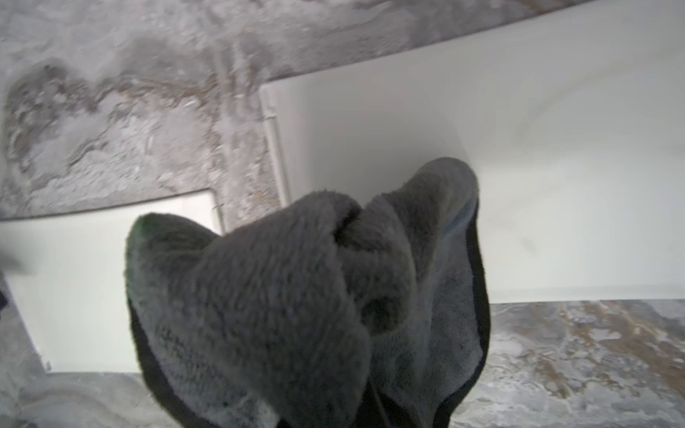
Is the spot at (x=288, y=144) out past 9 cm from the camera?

Yes

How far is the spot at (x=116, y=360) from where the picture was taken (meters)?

Measured from the camera, the spot at (x=116, y=360) is 0.251 m away.

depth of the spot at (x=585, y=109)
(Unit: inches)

Looking through the camera, the spot at (x=585, y=109) is about 5.6 in away.

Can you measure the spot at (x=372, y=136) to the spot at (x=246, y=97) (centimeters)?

From the spot at (x=372, y=136) to the spot at (x=246, y=97) it is 9.0 cm.

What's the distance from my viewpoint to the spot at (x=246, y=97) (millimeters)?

The spot at (x=246, y=97) lies at roughly 176 mm from the camera.

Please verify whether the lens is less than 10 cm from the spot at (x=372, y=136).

No

